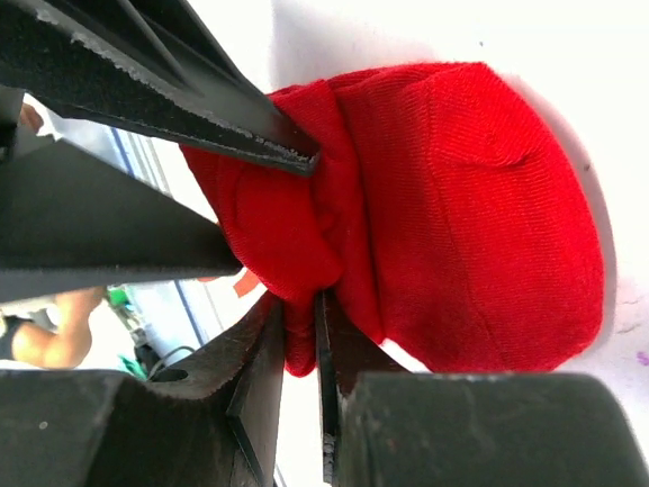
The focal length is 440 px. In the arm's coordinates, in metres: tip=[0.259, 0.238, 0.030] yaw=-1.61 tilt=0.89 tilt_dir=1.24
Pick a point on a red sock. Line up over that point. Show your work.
Red sock: at (442, 218)
Where the gripper would land: (351, 265)
Offset right in the picture ≈ 0.039 m
Offset up in the picture ≈ 0.045 m
Picture right, in the arm's axes = (cos(yaw), sin(yaw)) = (cos(-1.61), sin(-1.61)) = (-0.039, -0.999)
Picture up, in the arm's axes = (-sin(yaw), cos(yaw)) = (0.999, -0.039)
Move = offset right × picture right + offset up × picture up = 0.039 × (-0.039, -0.999) + 0.045 × (0.999, -0.039) = (0.043, -0.041) m
Goal = tip + move = (0.259, 0.238) + (0.043, -0.041) = (0.302, 0.197) m
Length of the move = √(0.043² + (-0.041)²) = 0.059 m
Already lined up (within 0.02 m)? 0.059 ≥ 0.02, so no
